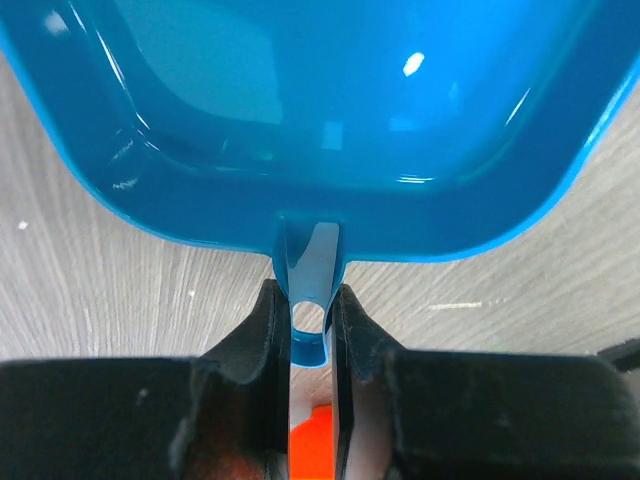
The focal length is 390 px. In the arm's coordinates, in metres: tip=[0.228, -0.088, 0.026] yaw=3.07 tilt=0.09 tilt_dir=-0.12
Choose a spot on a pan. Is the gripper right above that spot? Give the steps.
Pan: at (320, 110)
Going straight down, the gripper lands at: (315, 256)
Gap right in the picture ≈ 0.001 m
Gap up in the picture ≈ 0.069 m
Picture right, in the arm's axes = (cos(yaw), sin(yaw)) = (cos(3.07), sin(3.07)) = (-0.997, 0.072)
Picture up, in the arm's axes = (-sin(yaw), cos(yaw)) = (-0.072, -0.997)
Move = gap right × picture right + gap up × picture up = 0.001 × (-0.997, 0.072) + 0.069 × (-0.072, -0.997) = (-0.006, -0.069) m
Target = tip + move = (0.228, -0.088) + (-0.006, -0.069) = (0.222, -0.157) m
Distance to move = √((-0.006)² + (-0.069)²) = 0.069 m
Lined up (within 0.02 m)? 0.069 ≥ 0.02, so no
